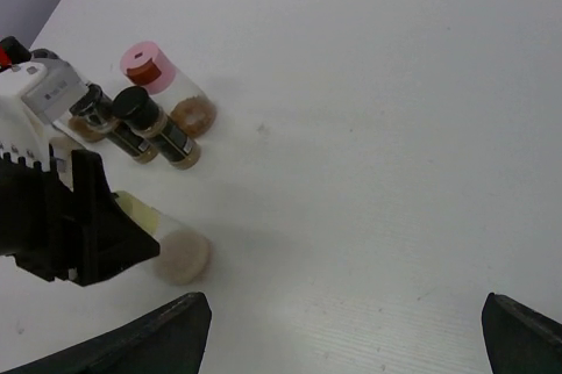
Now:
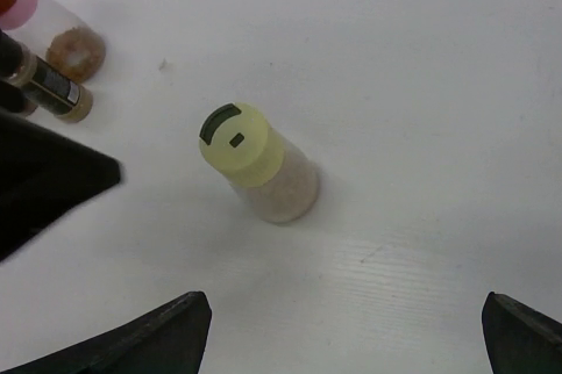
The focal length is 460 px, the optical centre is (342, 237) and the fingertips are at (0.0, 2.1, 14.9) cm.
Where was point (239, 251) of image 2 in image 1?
[309, 285]
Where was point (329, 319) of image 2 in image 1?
[386, 348]
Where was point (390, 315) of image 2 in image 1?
[441, 348]
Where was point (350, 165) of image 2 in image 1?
[413, 217]
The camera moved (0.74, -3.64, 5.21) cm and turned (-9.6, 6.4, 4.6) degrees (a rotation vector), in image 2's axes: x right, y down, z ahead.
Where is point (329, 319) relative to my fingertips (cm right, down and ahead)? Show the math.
In image 1: (386, 348)
Lens distortion: small
With the camera's turn undone = (386, 348) rotated by (9.6, -6.4, -4.6) degrees = (339, 267)
Parallax in y = 267 - 319 = -52 px
Pixels from centre = 267 - 237 = 30 px
Depth = (focal length × move down - pixels from centre × move ahead) / parallax = (460 × (-3.64) - 30 × 5.21) / (-52) = (-1674.4 - 156.3) / (-52) = -1830.7 / (-52) = 35.2 cm
Right of the camera = (x - centre x) × depth / focal length = (329 - 342) × 35.2 / 460 = -1.0 cm
Down from the camera = (y - centre y) × depth / focal length = (319 - 237) × 35.2 / 460 = 6.3 cm
From the fingertips = (right, down, depth) - fingertips = (-1.0, 6.3, 35.2) - (0.0, 2.1, 14.9) = (-1.0, 4.2, 20.3) cm
Between the fingers? no
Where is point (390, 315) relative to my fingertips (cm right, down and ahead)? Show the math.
In image 1: (441, 348)
Lens distortion: small
With the camera's turn undone = (441, 348) rotated by (9.6, -6.4, -4.6) degrees = (392, 262)
Parallax in y = 262 - 315 = -53 px
Pixels from centre = 262 - 237 = 25 px
Depth = (focal length × move down - pixels from centre × move ahead) / parallax = (460 × (-3.64) - 25 × 5.21) / (-53) = (-1674.4 - 130.25) / (-53) = -1804.65 / (-53) = 34.1 cm
Right of the camera = (x - centre x) × depth / focal length = (390 - 342) × 34.1 / 460 = 3.6 cm
Down from the camera = (y - centre y) × depth / focal length = (315 - 237) × 34.1 / 460 = 5.8 cm
From the fingertips = (right, down, depth) - fingertips = (3.6, 5.8, 34.1) - (0.0, 2.1, 14.9) = (3.6, 3.7, 19.2) cm
Between the fingers? no
